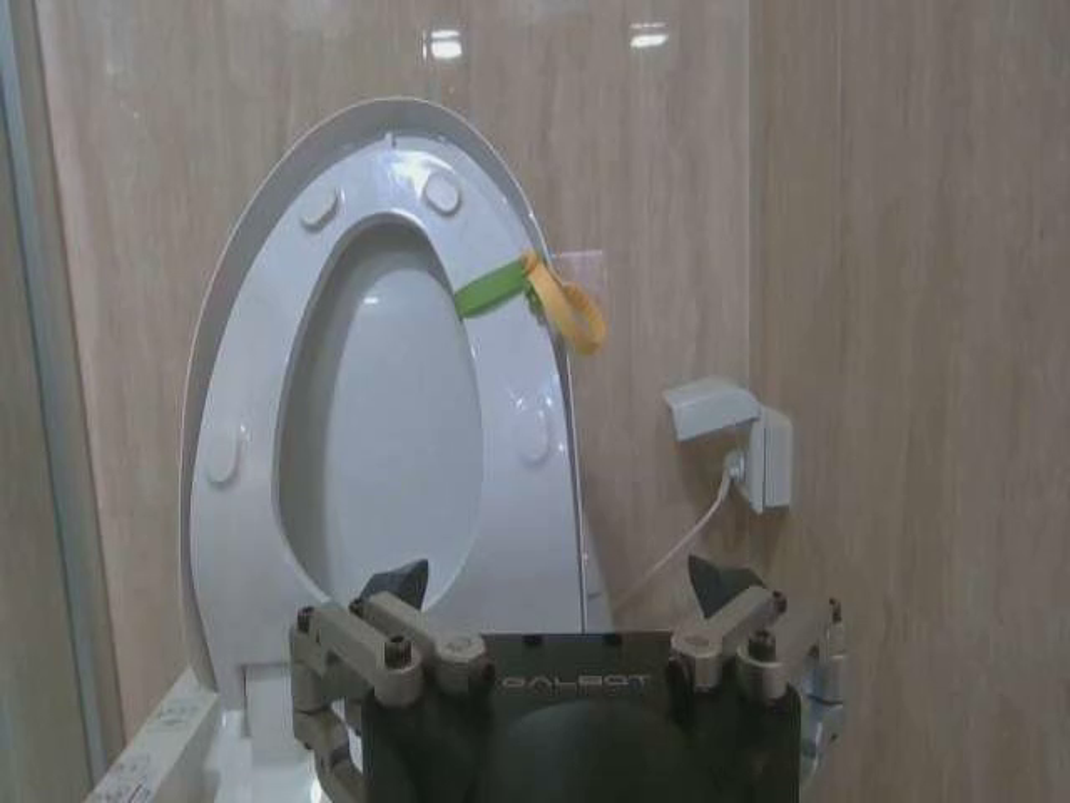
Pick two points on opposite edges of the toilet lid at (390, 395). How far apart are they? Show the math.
True size ≈ 36.4 cm
Endpoints: (185, 412), (563, 382)
Size in pixels = √((563 − 185)² + (412 − 382)²) = 379 px
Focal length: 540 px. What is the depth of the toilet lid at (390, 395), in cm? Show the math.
Distance = focal length × true size ÷ size in pixels = 540 × 36.4 ÷ 379 = 51.9 cm
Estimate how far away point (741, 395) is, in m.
0.718
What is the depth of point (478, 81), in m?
0.800
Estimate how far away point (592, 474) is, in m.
0.829
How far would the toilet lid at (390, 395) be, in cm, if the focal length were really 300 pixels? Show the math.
Distance = focal length × true size ÷ size in pixels = 300 × 36.4 ÷ 379 = 28.8 cm
